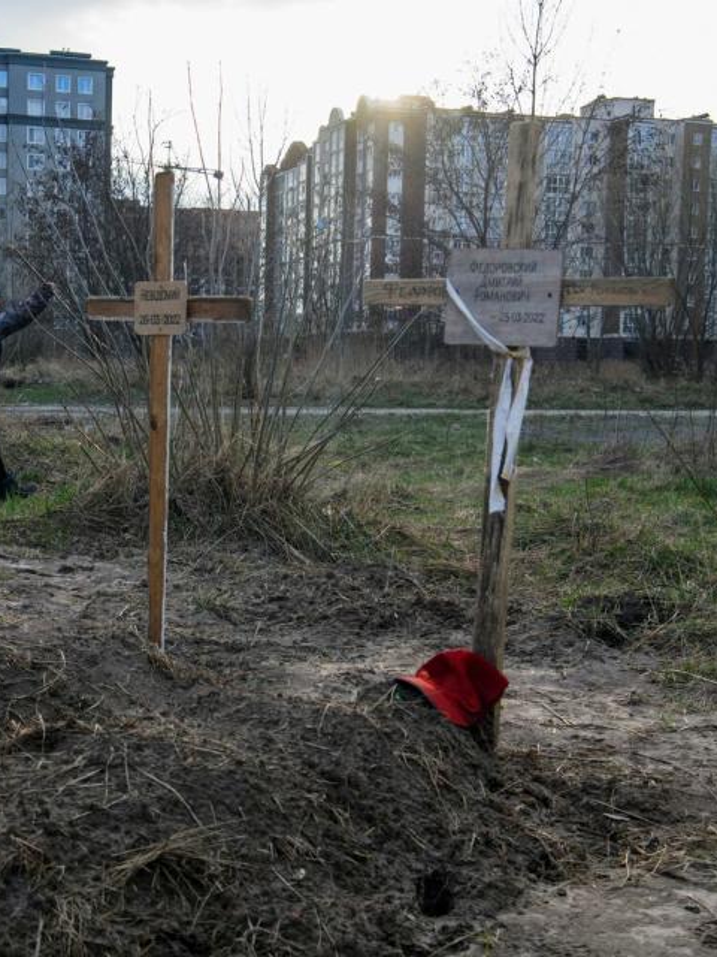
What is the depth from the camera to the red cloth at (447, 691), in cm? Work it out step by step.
Edge pixels: (427, 659), (494, 710)
Physical size parallel to the image plane ~ 27.6 cm
Apparent size = sqrt((494 - 427)**2 + (710 - 659)**2) = 84 px
Focal length ~ 1120 px
Depth = focal length * physical size / apparent size = 1120 * 27.6 / 84 = 368.0 cm
